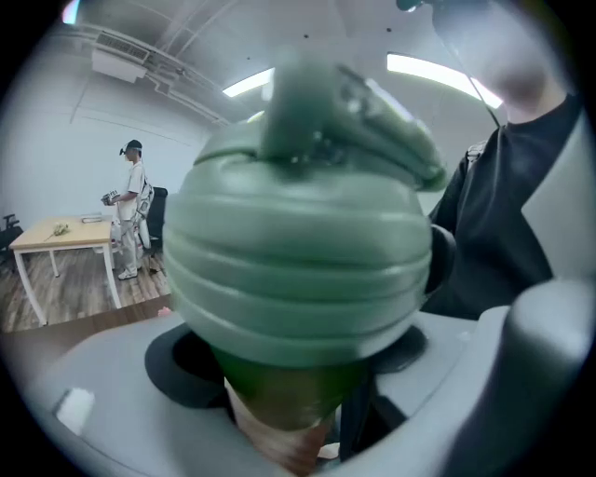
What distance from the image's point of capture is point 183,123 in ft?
6.239

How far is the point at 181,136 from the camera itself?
1.984 meters

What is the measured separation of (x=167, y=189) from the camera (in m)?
2.163

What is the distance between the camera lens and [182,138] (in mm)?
2034

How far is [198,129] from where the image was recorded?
7.265 ft
